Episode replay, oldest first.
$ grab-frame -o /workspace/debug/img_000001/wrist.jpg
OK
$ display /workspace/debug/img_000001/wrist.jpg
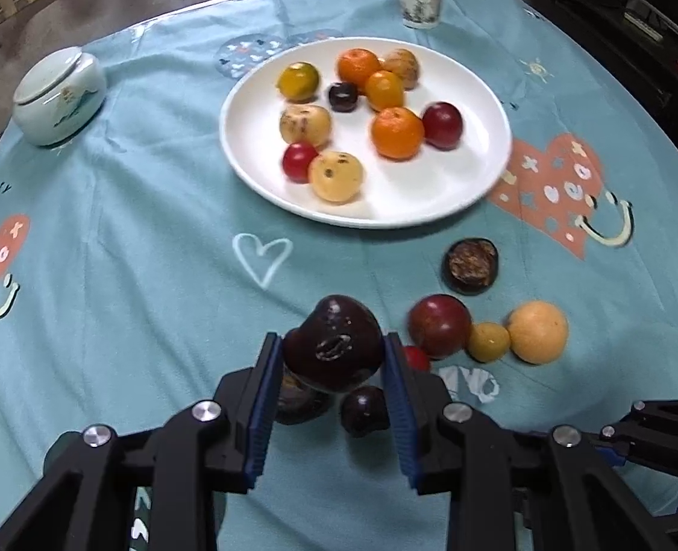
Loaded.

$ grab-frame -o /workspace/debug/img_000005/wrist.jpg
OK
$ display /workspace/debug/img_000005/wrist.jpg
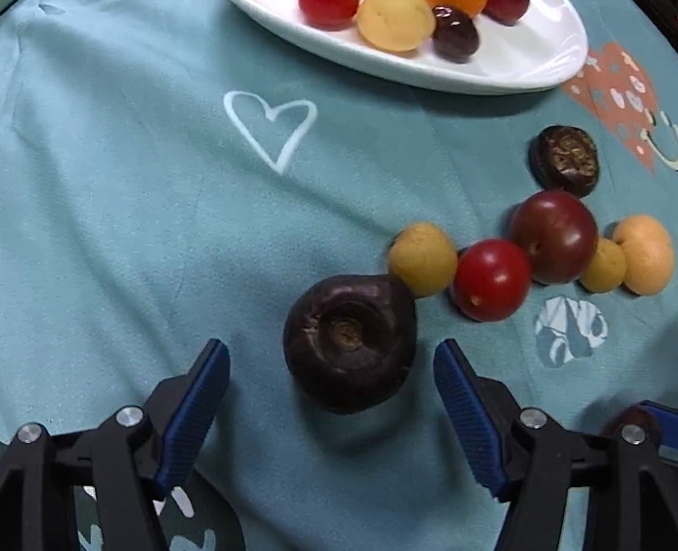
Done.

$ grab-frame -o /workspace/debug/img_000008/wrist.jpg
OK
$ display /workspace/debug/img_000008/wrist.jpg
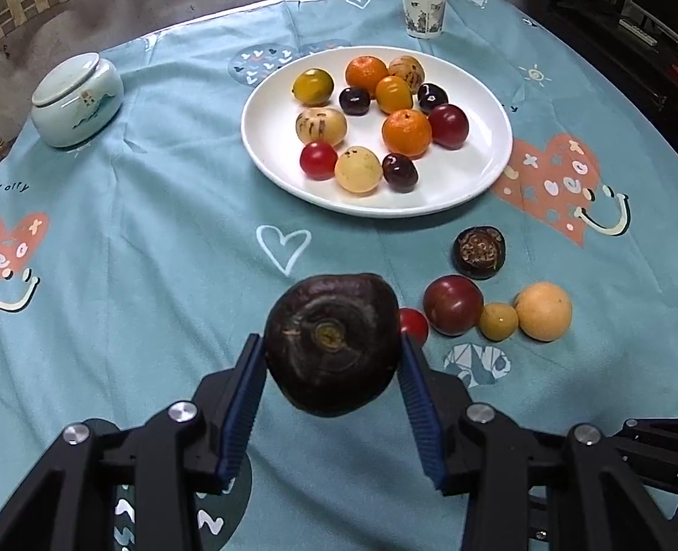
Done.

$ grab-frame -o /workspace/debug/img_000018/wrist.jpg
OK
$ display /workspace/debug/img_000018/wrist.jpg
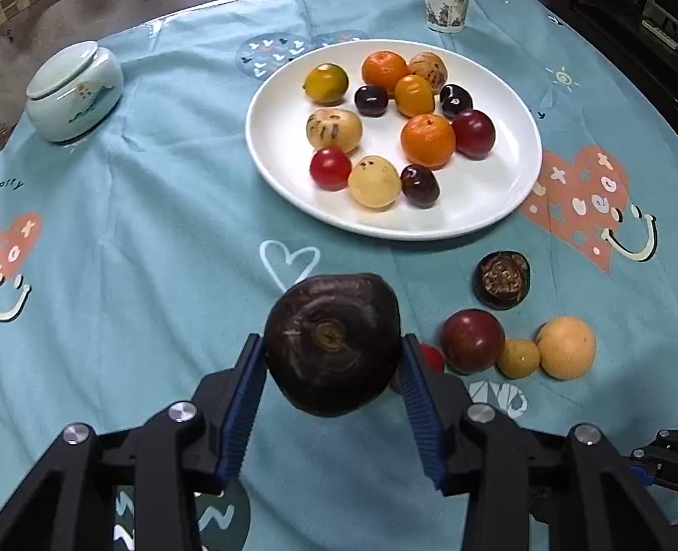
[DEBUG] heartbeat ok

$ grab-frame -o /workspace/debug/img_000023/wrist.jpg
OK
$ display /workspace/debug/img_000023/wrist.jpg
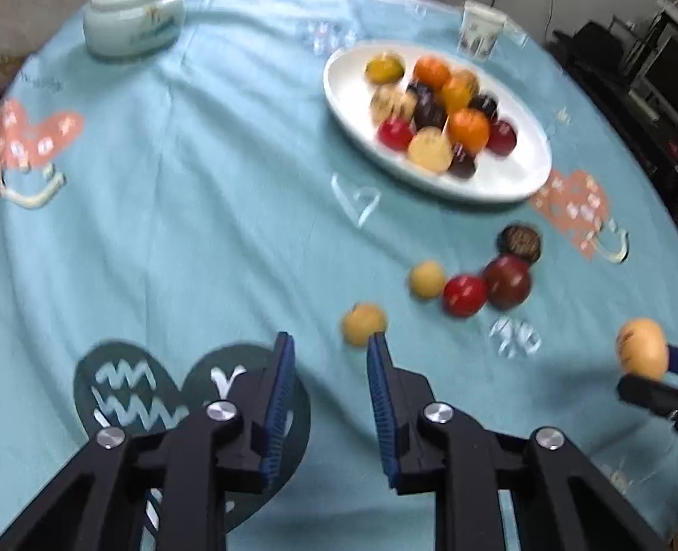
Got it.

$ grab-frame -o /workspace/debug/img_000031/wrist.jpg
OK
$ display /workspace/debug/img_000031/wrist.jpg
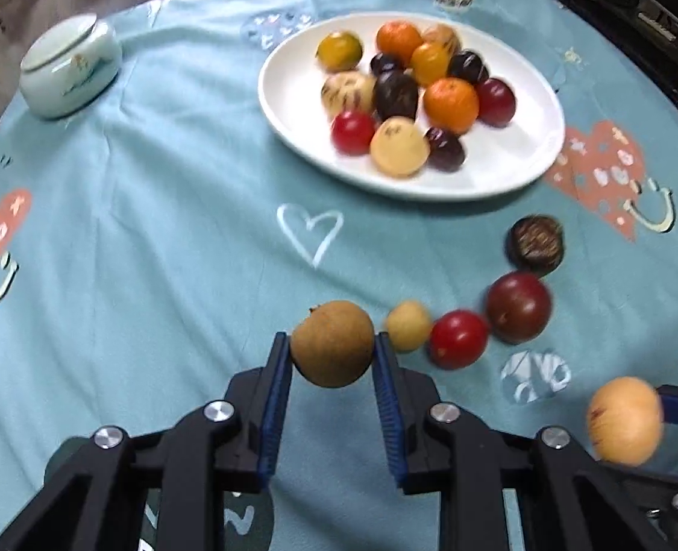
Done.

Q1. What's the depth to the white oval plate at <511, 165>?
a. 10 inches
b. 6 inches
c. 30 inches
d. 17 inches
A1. a.

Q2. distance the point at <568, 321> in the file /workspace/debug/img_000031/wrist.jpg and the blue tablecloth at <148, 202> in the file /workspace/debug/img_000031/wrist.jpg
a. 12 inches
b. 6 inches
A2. a.

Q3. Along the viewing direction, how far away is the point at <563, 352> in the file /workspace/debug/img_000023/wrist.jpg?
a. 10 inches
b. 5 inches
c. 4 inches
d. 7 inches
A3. a.

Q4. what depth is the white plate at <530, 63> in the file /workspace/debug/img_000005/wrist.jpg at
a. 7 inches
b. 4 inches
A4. a.

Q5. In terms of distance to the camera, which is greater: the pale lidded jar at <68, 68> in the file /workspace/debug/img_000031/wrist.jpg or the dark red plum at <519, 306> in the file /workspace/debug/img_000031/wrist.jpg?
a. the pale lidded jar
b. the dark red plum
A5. a.

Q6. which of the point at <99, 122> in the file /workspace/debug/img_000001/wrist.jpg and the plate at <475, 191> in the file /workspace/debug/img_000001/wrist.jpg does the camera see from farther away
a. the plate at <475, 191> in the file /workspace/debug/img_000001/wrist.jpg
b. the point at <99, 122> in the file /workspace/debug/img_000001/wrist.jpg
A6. b.

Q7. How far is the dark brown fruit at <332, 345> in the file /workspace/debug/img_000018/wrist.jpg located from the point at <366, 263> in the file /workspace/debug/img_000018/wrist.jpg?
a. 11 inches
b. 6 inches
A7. b.

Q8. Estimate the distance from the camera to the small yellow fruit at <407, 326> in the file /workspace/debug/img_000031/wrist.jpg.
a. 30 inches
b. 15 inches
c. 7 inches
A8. c.

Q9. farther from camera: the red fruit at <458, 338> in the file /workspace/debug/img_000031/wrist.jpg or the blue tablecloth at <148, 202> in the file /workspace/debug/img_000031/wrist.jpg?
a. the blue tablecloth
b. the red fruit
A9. a.

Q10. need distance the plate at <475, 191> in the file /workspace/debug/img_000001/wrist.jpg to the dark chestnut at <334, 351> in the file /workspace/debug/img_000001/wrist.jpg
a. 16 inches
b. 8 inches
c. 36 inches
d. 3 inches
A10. b.

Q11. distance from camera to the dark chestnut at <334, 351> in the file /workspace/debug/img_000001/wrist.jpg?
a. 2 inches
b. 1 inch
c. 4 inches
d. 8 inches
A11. c.

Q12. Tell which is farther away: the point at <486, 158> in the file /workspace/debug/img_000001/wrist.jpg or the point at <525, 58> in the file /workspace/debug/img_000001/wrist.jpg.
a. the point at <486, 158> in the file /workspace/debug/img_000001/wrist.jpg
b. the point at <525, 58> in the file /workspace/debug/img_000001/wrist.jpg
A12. b.

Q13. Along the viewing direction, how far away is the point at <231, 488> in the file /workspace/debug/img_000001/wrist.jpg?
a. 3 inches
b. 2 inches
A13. a.

